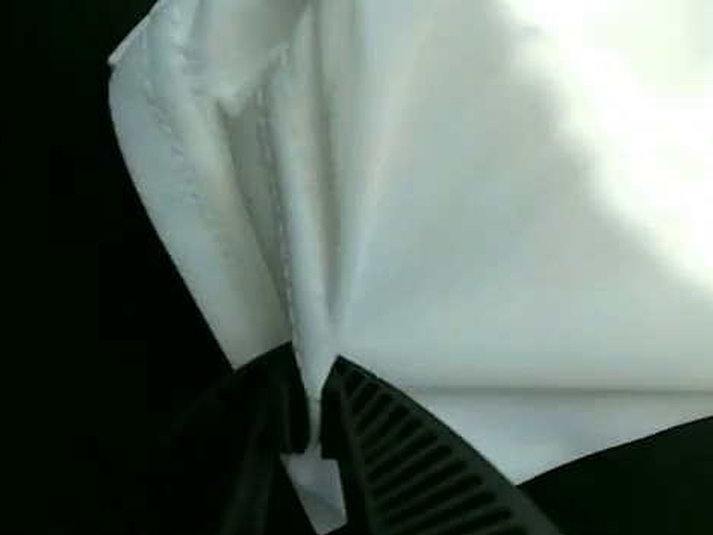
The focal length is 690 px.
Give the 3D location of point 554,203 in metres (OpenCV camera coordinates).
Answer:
(0.039, -0.013, 0.138)

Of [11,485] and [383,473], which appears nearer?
[383,473]

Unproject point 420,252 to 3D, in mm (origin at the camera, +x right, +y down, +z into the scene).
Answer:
(13, -3, 139)

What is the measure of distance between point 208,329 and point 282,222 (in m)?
0.029

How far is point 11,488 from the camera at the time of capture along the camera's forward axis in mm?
153

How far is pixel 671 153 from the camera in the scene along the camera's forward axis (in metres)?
0.142

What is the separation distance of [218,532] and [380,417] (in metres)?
0.036

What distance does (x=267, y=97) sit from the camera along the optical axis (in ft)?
0.431

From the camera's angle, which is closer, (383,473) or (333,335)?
(383,473)

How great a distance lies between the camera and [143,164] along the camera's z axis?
13.2 centimetres

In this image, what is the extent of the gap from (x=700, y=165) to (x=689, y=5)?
32mm

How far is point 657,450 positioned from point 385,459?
7.8 centimetres

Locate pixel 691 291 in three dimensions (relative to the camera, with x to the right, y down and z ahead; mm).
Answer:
(68, 5, 143)

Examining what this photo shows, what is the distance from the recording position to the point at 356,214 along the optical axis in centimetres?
13.6

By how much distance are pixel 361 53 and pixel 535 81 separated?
0.034m

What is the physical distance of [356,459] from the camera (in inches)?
4.29

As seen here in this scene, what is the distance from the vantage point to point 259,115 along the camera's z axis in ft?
0.433

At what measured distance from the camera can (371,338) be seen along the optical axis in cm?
14.1

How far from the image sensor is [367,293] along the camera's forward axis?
14.0 cm

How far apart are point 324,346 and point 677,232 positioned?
0.075 metres
